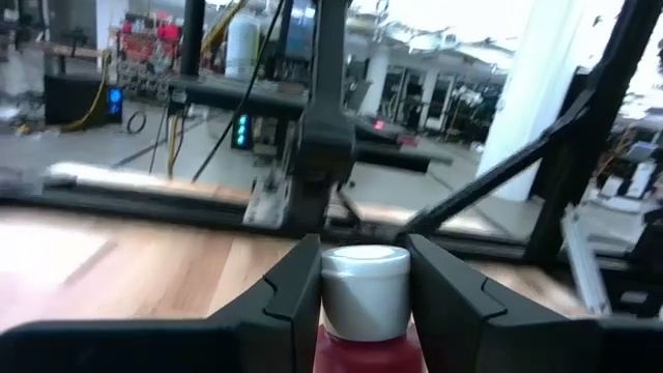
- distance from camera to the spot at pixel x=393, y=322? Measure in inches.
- 3.4 inches.
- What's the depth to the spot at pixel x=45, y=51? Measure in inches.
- 142.1 inches.
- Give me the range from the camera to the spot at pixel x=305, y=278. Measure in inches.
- 2.9 inches.
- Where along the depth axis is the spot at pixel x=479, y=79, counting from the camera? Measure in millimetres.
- 4457 millimetres.
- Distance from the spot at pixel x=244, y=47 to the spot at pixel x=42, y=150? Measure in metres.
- 2.857 metres.
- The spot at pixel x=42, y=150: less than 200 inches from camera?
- Yes.
